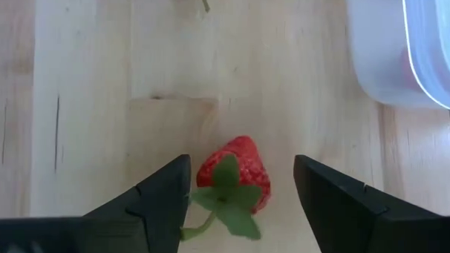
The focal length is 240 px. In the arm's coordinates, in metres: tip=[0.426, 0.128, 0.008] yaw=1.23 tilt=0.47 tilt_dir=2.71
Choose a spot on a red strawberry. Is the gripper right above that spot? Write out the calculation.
Red strawberry: at (235, 176)
Spot straight below the gripper: (249, 166)
Offset right in the picture ≈ -0.007 m
Offset up in the picture ≈ -0.004 m
Picture right, in the arm's axes = (cos(yaw), sin(yaw)) = (cos(1.23), sin(1.23)) = (0.334, 0.942)
Picture up, in the arm's axes = (-sin(yaw), cos(yaw)) = (-0.942, 0.334)
Move = offset right * picture right + offset up * picture up = -0.007 * (0.334, 0.942) + (-0.004) * (-0.942, 0.334) = (0.001, -0.008) m
Target = tip + move = (0.426, 0.128) + (0.001, -0.008) = (0.427, 0.120) m
Length of the move = sqrt(0.001^2 + (-0.008)^2) = 0.008 m
Lined up (within 0.02 m)? 0.008 < 0.02, so yes
